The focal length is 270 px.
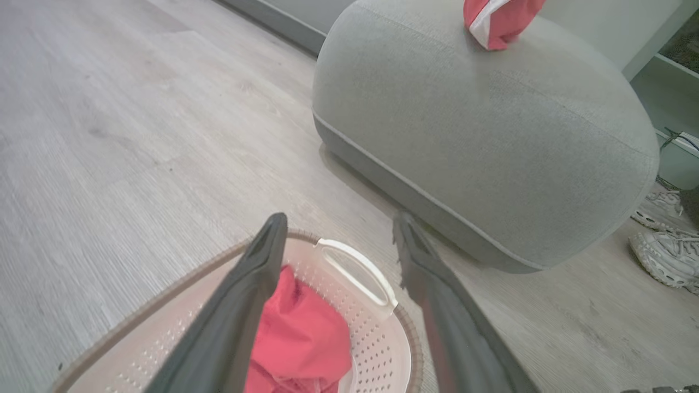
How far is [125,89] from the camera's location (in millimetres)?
685

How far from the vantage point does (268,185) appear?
58.7cm

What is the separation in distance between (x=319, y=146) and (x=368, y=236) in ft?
0.97

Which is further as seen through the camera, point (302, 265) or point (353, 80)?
point (353, 80)

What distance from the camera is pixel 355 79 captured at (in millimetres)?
491

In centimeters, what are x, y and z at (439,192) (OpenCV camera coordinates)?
(16.9, 0.7, 48.7)

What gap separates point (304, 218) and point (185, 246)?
0.22 metres

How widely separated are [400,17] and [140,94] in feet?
2.23

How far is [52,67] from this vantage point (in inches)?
26.31

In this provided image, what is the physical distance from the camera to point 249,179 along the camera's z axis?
586 millimetres

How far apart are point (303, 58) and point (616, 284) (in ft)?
4.12

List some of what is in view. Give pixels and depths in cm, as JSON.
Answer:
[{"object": "large grey fabric-upholstered seat", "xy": [492, 164], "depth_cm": 40.9}]

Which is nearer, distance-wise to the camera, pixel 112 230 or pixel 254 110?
pixel 112 230

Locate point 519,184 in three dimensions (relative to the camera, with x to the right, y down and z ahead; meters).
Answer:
(0.262, -0.006, 0.399)

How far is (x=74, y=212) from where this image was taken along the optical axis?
434 mm

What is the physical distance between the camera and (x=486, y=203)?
44.1cm

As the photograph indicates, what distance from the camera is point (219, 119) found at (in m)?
0.70

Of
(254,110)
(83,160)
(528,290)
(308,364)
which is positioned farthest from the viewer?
(254,110)
